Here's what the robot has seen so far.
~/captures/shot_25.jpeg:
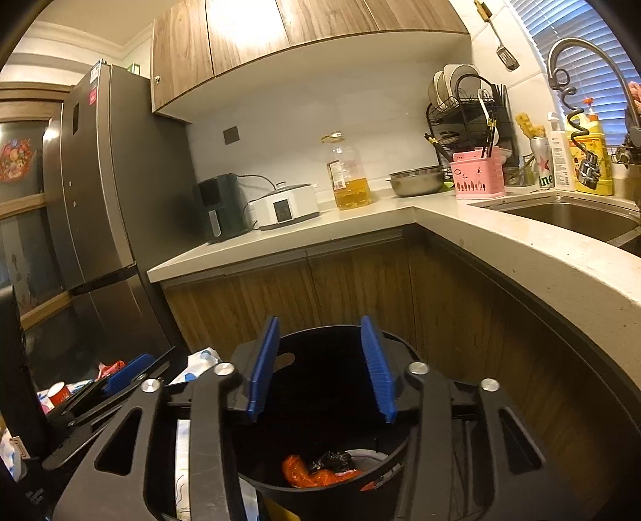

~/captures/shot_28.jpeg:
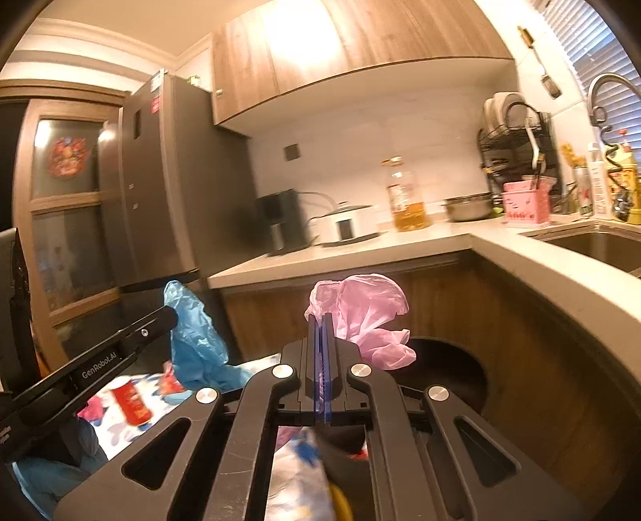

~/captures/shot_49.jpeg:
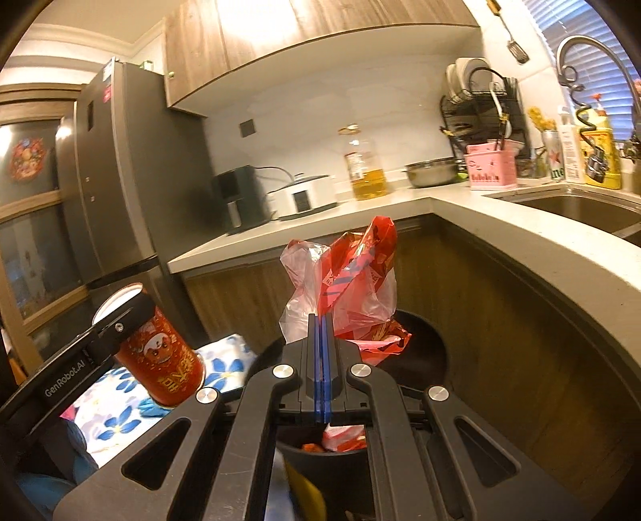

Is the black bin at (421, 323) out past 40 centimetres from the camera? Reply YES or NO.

NO

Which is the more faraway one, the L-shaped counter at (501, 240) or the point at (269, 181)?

the point at (269, 181)

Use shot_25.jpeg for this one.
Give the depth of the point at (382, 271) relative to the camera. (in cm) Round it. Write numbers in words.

seventy-three centimetres

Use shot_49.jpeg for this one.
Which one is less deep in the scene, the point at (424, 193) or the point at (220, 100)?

the point at (424, 193)

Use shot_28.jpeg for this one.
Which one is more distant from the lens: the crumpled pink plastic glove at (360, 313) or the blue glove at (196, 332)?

the blue glove

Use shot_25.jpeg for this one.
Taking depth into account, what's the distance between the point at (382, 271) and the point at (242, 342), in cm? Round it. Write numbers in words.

fifty-six centimetres

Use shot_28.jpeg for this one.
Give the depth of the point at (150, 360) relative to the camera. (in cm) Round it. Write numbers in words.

one hundred seven centimetres

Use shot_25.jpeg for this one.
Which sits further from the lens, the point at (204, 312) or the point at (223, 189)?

the point at (223, 189)

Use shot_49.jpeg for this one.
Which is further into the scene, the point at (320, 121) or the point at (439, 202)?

the point at (320, 121)

